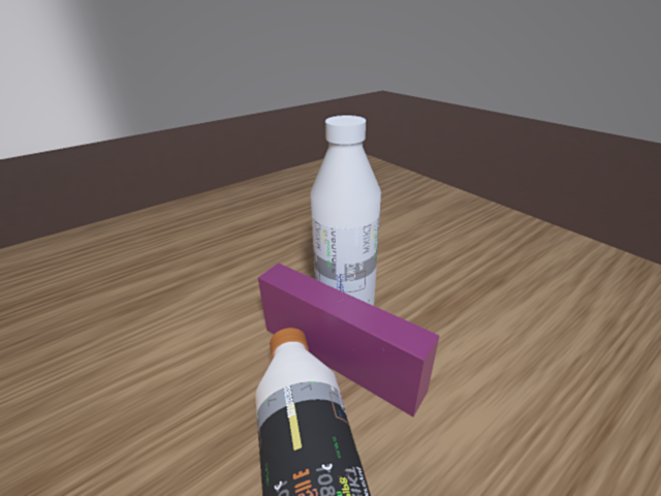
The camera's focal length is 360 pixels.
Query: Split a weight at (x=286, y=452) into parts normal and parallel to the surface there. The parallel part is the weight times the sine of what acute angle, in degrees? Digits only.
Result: 26
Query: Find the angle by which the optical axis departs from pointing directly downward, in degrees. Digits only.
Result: 56
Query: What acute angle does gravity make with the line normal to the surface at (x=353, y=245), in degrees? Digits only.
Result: 90
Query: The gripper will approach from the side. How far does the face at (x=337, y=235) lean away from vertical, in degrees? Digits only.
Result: 0
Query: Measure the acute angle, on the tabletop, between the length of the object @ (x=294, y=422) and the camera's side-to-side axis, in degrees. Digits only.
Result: 76
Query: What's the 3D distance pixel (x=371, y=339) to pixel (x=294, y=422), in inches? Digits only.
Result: 3.1
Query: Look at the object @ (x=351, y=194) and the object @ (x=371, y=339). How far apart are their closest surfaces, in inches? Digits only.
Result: 0.6
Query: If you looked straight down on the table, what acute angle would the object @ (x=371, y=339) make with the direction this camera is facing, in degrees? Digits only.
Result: 53
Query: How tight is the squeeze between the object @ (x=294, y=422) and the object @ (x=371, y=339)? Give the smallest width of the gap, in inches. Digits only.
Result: 0.2
